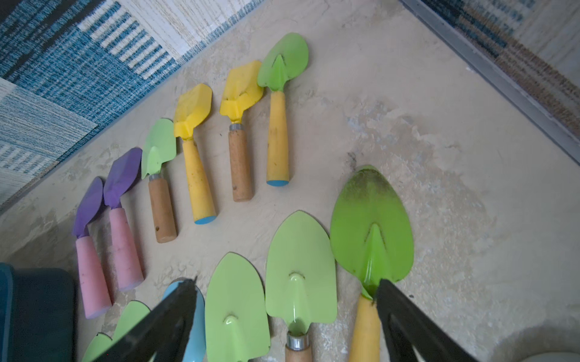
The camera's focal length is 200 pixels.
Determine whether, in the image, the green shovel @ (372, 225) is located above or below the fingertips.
above
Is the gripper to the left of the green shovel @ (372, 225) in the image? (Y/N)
Y
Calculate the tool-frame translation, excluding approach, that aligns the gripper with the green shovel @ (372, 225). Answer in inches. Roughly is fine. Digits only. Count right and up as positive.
3, -1
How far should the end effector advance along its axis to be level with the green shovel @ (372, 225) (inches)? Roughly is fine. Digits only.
3
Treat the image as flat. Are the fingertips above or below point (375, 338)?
above
